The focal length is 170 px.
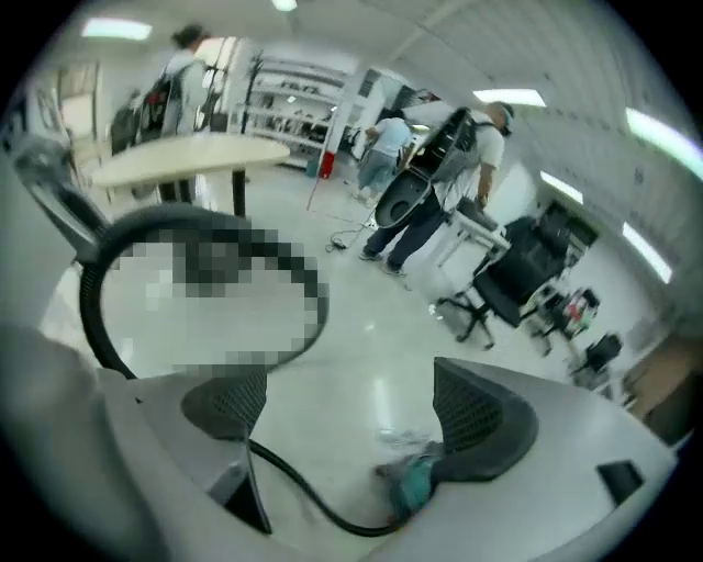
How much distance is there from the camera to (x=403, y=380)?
88.6 centimetres

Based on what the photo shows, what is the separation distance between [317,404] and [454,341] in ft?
3.762

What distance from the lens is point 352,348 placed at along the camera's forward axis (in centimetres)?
95.4

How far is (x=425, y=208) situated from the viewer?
1034 mm

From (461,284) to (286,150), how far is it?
2.260m

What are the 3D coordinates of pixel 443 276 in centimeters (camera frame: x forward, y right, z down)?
(188.0, 115.5, -3.1)

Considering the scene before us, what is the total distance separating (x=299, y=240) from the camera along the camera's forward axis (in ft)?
4.955

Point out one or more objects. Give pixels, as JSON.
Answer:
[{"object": "thin black cord", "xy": [301, 483]}]

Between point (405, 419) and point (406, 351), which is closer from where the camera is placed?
point (405, 419)

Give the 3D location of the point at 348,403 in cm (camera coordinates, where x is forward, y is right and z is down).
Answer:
(72.9, 0.0, 63.3)

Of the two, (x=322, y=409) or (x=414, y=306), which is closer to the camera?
(x=322, y=409)

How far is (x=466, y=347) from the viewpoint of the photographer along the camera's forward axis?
1189 mm

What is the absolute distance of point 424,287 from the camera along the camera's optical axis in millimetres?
1602

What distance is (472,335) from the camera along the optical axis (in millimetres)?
1316

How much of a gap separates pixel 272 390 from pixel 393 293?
1.120 metres

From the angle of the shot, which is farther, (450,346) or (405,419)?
(450,346)

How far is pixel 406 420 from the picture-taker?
0.713m

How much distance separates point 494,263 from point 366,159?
88.30 inches
